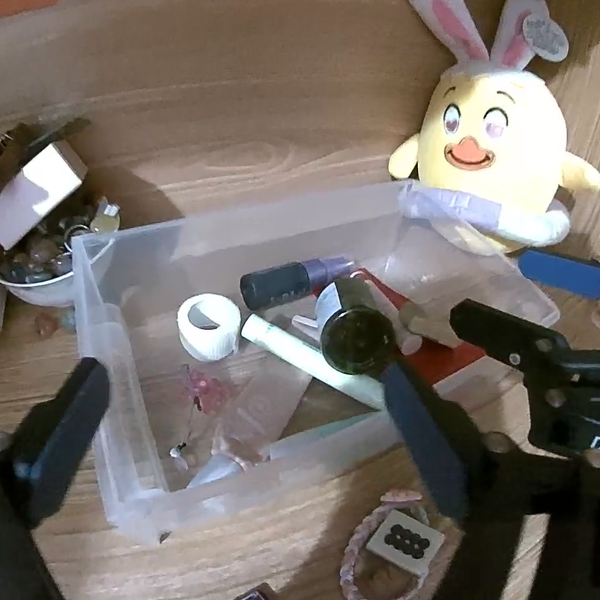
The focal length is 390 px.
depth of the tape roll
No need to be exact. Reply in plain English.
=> About 10 inches from the camera.
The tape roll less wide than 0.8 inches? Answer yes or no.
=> No.
